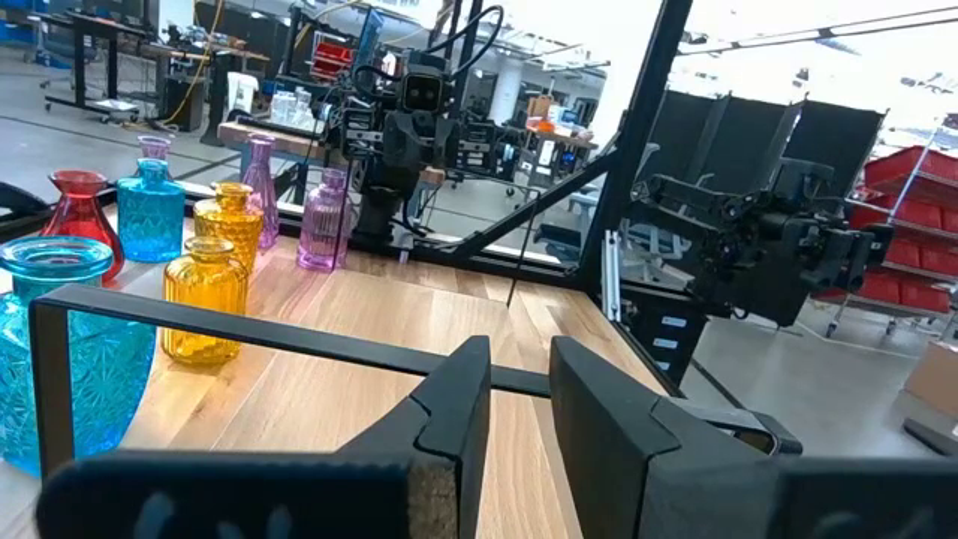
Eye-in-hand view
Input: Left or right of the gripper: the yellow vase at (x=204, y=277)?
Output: left
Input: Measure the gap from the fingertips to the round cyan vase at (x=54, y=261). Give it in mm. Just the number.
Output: 277
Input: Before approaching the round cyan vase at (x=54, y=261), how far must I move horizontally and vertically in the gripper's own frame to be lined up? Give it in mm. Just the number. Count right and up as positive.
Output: -237, -25
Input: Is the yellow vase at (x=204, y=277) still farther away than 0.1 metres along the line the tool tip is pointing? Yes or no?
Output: Yes.
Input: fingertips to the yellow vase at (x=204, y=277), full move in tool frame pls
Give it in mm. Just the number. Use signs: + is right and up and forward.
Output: -227, -76, 253
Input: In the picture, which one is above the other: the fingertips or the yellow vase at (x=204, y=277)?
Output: The yellow vase at (x=204, y=277).
